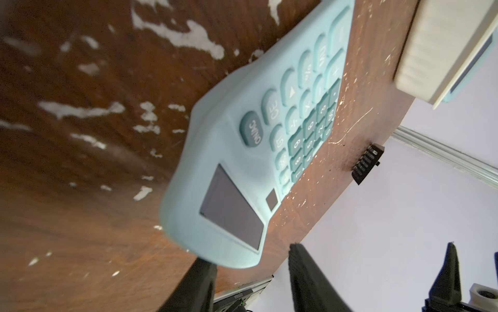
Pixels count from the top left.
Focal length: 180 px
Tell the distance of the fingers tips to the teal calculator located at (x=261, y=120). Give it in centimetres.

I estimate 7 cm.

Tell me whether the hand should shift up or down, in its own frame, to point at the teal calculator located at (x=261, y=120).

Move the gripper up.

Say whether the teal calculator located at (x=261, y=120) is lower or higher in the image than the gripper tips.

In the image, the teal calculator located at (x=261, y=120) appears higher than the gripper tips.

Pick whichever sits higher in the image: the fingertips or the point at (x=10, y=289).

The fingertips are higher in the image.

